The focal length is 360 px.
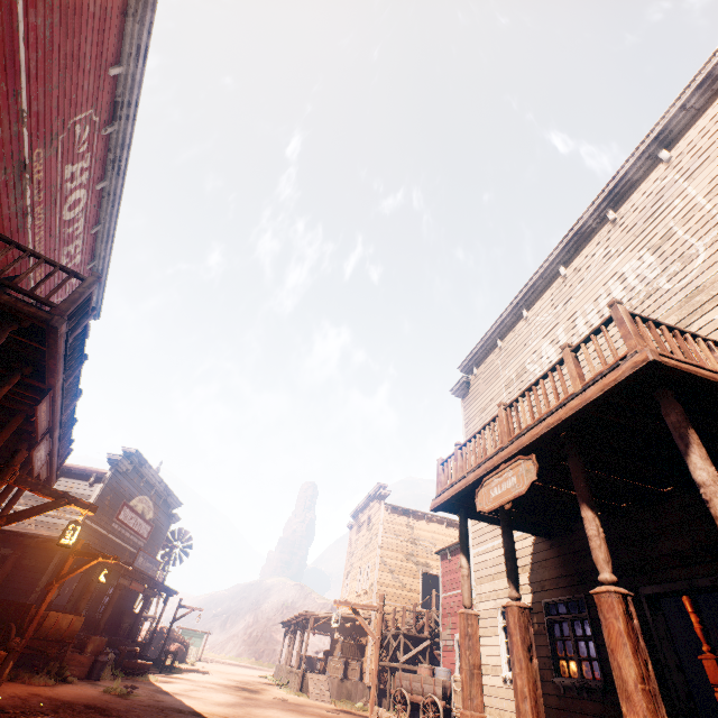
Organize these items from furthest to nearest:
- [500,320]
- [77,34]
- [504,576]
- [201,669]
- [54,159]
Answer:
[201,669] > [500,320] > [504,576] > [54,159] > [77,34]

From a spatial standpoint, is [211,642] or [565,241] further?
[211,642]

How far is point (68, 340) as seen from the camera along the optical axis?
19.2 ft

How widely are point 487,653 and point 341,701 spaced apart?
1450cm

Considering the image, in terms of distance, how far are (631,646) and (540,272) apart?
11.1m

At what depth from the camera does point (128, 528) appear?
20.8 metres

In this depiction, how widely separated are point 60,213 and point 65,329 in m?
7.47

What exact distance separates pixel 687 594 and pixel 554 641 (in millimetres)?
3497

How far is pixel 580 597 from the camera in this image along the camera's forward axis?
7.88 m

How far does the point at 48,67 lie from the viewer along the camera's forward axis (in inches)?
286

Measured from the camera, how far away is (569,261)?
11617 millimetres

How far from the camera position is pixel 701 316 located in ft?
23.1

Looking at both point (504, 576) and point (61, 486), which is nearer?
point (504, 576)

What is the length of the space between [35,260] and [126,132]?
184 inches

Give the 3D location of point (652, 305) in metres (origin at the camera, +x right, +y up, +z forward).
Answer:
(6.69, 1.22, 8.19)

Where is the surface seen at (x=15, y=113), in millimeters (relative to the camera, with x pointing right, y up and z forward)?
(-6794, 4844, 7094)

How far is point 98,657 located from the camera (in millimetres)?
12453

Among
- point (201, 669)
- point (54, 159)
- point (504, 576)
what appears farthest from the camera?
point (201, 669)

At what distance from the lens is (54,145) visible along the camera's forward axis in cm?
865

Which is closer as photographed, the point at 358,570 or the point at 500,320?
the point at 500,320

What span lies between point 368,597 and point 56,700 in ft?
63.7

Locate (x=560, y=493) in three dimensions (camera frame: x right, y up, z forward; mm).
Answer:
(4091, -2723, 7293)

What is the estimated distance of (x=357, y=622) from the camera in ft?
82.2
